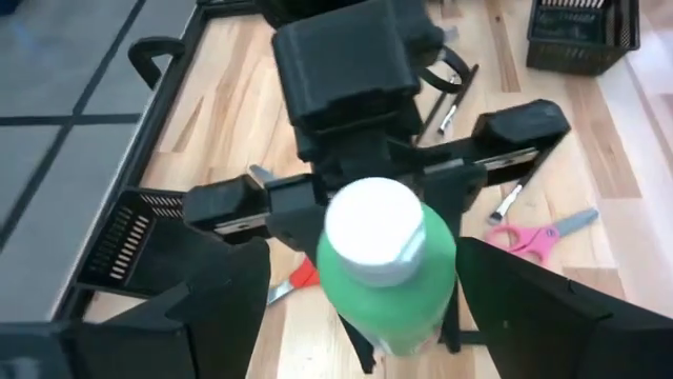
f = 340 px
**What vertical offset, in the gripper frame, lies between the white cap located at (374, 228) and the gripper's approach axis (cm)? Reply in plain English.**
1.6 cm up in the wrist view.

